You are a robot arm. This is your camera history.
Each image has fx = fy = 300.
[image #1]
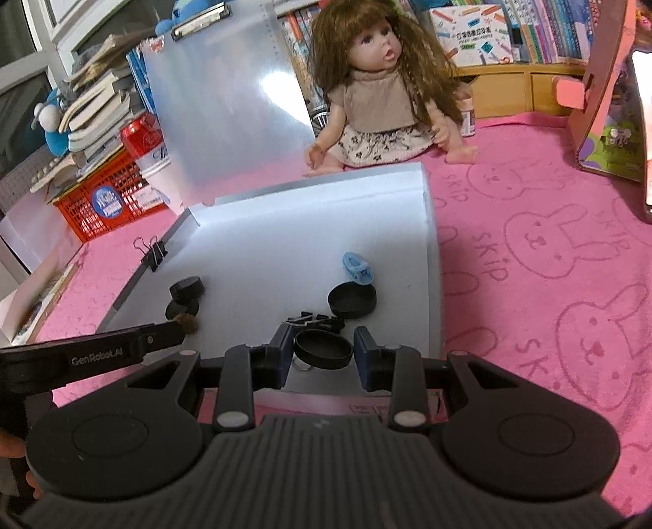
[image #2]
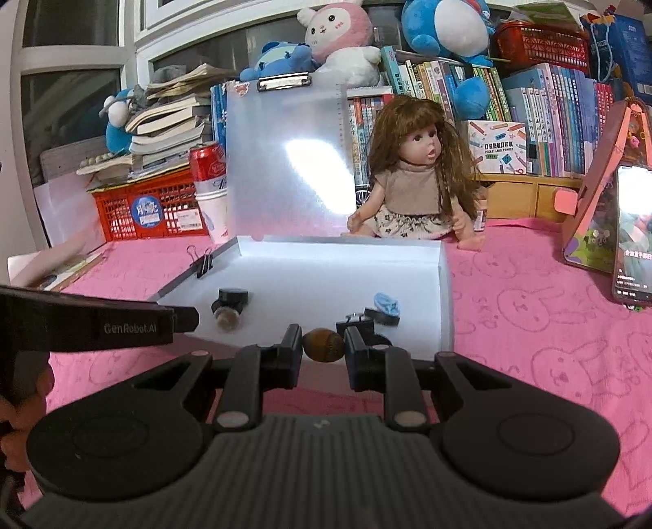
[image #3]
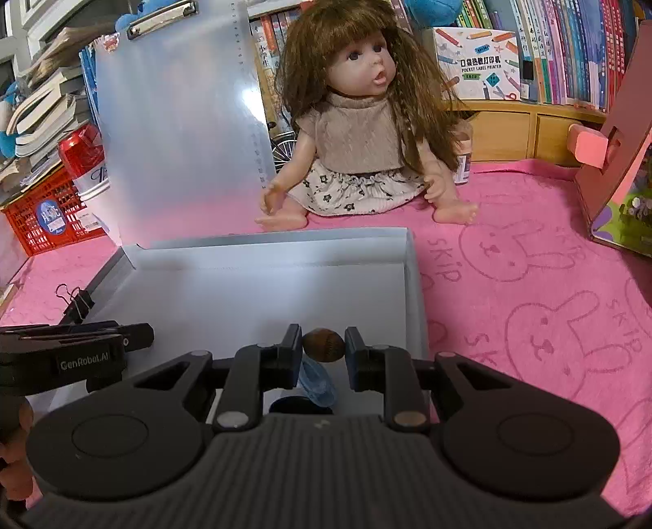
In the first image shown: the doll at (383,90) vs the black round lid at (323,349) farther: the doll
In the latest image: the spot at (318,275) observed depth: 24 centimetres
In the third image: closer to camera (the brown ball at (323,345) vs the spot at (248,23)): the brown ball at (323,345)
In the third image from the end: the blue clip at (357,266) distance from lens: 22 centimetres
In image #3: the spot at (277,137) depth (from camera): 33 centimetres
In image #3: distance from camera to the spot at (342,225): 30 centimetres
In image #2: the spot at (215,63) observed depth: 69 centimetres
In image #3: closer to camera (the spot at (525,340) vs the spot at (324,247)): the spot at (525,340)
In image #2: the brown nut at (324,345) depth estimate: 13 centimetres
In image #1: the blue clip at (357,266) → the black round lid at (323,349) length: 9 centimetres
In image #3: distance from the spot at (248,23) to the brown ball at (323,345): 36 centimetres
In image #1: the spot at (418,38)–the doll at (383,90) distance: 8 centimetres
